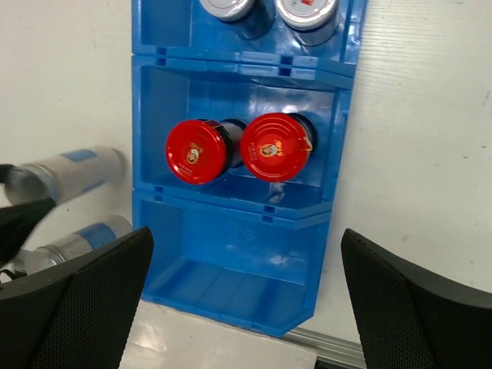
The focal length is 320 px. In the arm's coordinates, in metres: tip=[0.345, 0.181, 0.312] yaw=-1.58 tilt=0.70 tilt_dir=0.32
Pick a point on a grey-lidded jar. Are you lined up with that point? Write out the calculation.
Grey-lidded jar: pixel (312, 19)
Going straight down, the gripper lands at: (314, 163)
Error right in the picture ≈ 0.003 m
Error up in the picture ≈ 0.149 m
Picture right, in the arm's axes = (cos(yaw), sin(yaw)) = (cos(-1.58), sin(-1.58)) = (-0.009, -1.000)
Picture up, in the arm's axes = (-sin(yaw), cos(yaw)) = (1.000, -0.009)
Move = error right · picture right + error up · picture up = 0.003 · (-0.009, -1.000) + 0.149 · (1.000, -0.009) = (0.149, -0.004) m
New position = tip + move = (0.345, 0.181) + (0.149, -0.004) = (0.494, 0.177) m
Distance to move = √(0.149² + (-0.004)²) = 0.149 m
Lined up (within 0.02 m)? 0.149 ≥ 0.02, so no
